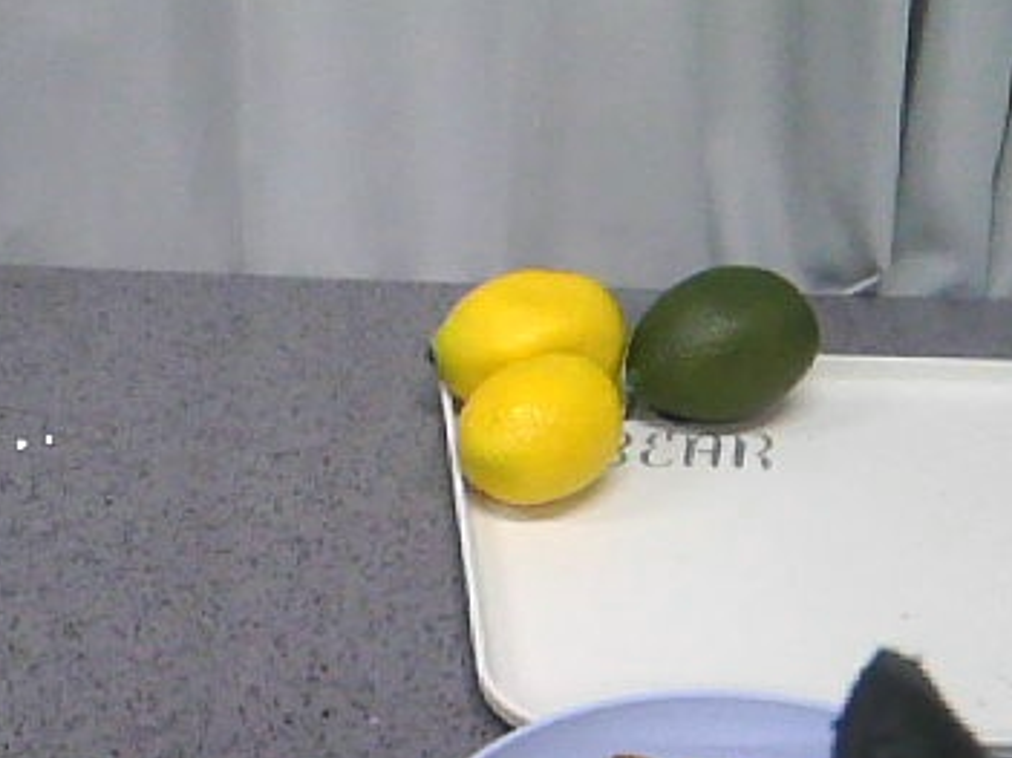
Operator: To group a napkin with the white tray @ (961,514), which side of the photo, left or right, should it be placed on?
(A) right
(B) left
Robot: (A) right
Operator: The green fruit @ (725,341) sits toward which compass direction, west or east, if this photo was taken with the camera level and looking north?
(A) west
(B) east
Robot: (B) east
